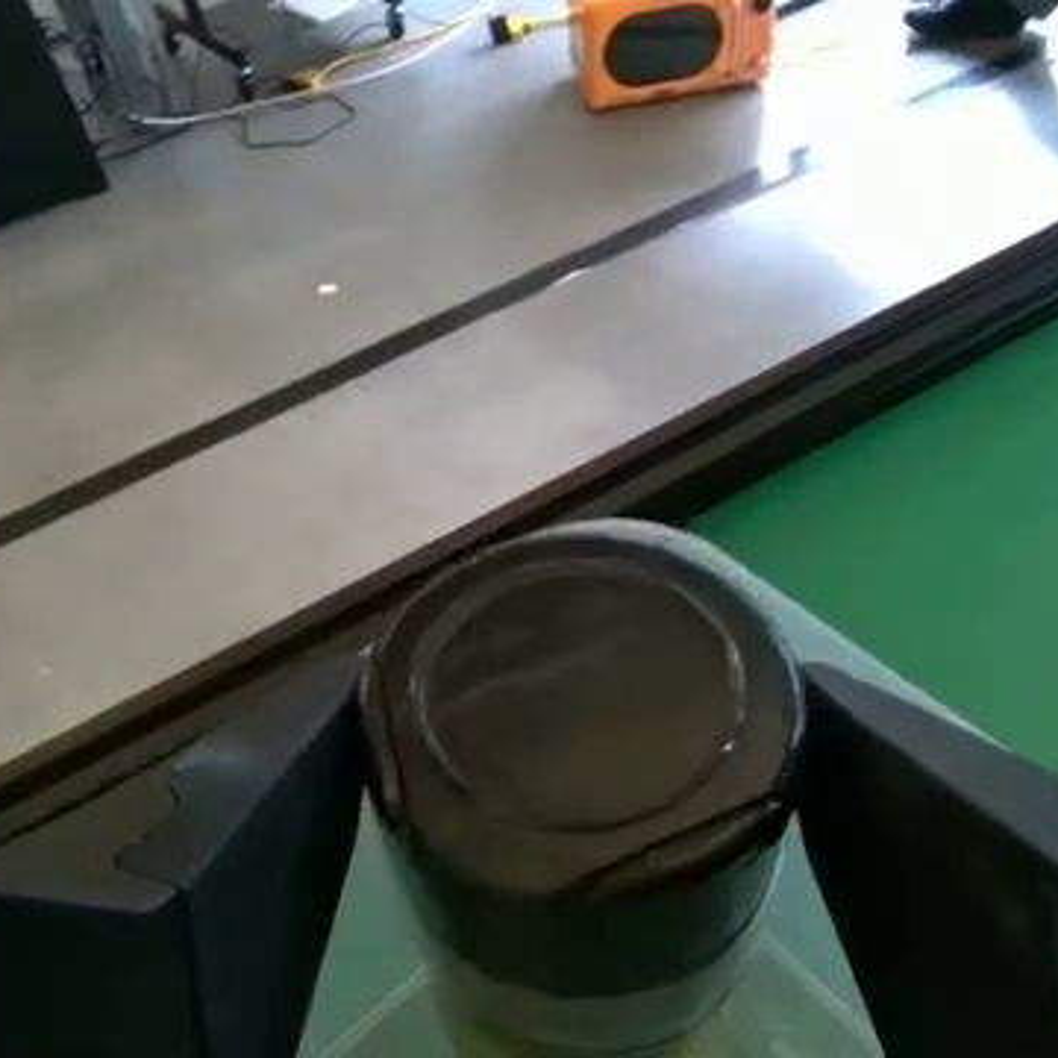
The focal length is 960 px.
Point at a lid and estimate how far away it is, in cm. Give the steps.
Pixel: (583, 700)
Endpoints: (377, 743), (794, 673)
Span in the image = sqrt((794 - 377)^2 + (743 - 673)^2) = 423 px
Real span ≈ 4.0 cm
Depth = focal length * real span / span in the image = 960 * 4.0 / 423 = 9.1 cm
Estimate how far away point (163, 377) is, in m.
1.74
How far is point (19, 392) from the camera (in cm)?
175.5
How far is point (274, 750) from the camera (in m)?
0.08
